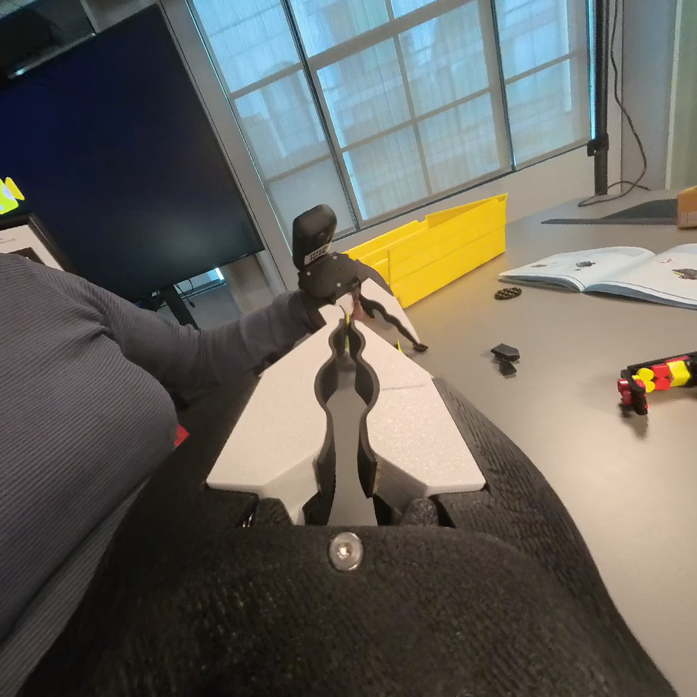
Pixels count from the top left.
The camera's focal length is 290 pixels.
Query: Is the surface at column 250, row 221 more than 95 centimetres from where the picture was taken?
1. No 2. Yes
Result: 2
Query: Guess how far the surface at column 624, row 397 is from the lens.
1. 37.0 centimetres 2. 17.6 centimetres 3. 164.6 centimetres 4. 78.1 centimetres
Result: 2
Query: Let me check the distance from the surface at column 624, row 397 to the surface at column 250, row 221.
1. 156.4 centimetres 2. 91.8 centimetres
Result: 1
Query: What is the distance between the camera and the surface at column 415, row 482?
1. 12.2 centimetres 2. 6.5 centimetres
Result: 2
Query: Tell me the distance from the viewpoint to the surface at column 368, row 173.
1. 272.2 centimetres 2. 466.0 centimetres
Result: 1
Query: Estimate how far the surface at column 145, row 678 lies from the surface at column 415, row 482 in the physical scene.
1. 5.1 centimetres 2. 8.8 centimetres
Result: 1
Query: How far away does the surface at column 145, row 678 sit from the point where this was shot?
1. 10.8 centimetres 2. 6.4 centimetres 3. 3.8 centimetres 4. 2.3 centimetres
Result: 3
